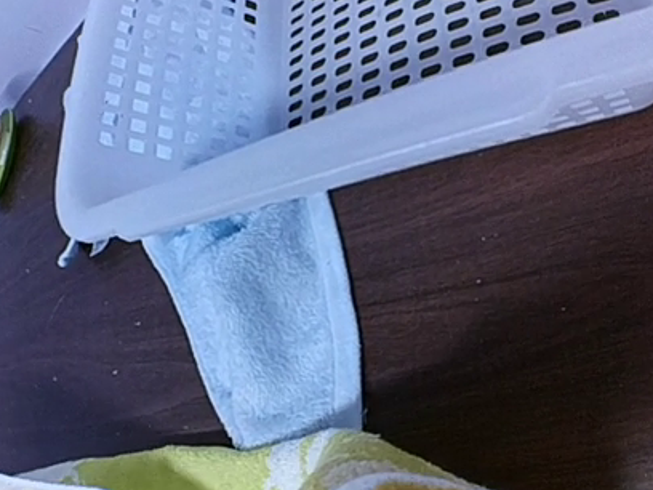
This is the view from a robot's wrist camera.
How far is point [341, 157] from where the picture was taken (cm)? 11.8 cm.
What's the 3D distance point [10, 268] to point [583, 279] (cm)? 62.0 cm.
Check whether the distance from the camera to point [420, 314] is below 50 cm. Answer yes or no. Yes.
